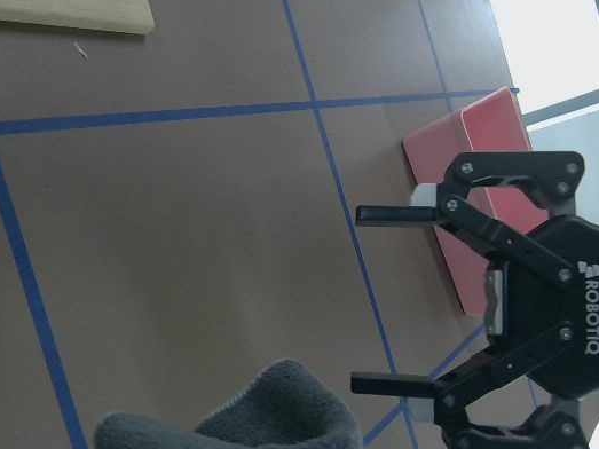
Prompt: Please tell me whether the spot at pixel (230, 298) or the spot at pixel (55, 94) is farther from the camera.
Response: The spot at pixel (230, 298) is deeper.

Prompt: does the camera sit more than 300 millimetres from the spot at pixel (190, 166)
Return a boolean.
Response: true

Prompt: For the spot at pixel (488, 1) and the spot at pixel (121, 278), which is farther from the camera?
Response: The spot at pixel (488, 1) is deeper.

